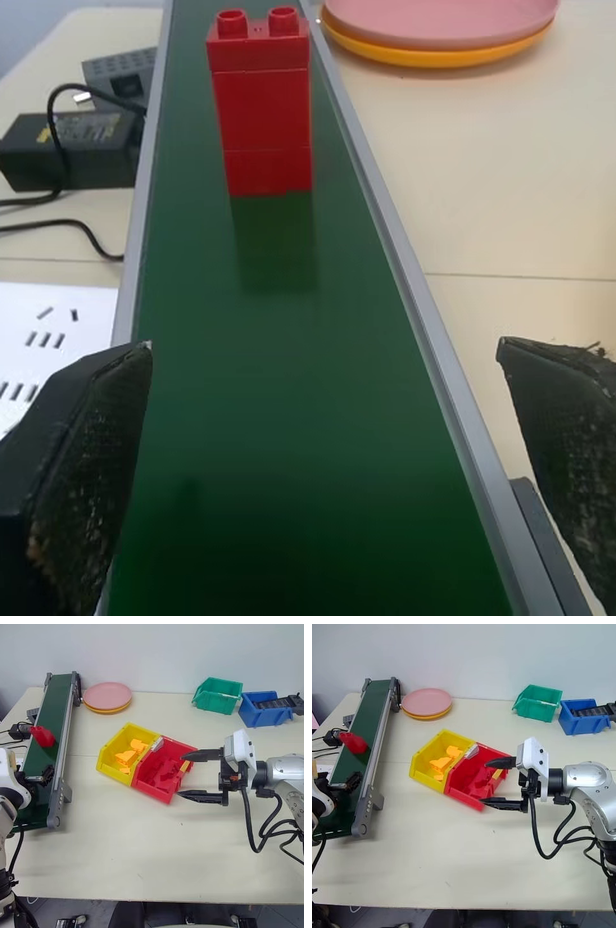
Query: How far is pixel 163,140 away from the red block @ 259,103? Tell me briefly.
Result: Around 0.076 metres.
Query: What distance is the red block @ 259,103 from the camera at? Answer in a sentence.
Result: The depth is 0.179 metres.
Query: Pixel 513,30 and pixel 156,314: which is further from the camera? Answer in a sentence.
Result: Pixel 513,30 is deeper.
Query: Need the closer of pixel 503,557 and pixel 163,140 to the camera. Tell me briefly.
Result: Pixel 503,557.
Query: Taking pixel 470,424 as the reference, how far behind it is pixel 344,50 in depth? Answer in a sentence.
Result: Pixel 344,50 sits 0.336 metres further back.
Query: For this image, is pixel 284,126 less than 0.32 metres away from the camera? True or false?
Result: True
